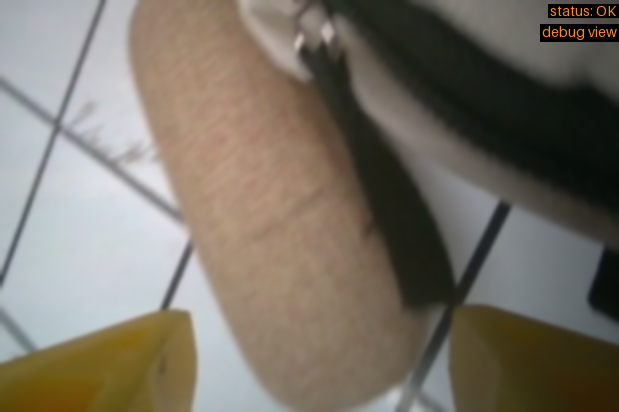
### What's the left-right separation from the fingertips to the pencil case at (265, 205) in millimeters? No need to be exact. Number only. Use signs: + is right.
-15

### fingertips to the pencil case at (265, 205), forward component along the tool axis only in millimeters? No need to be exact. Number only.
76

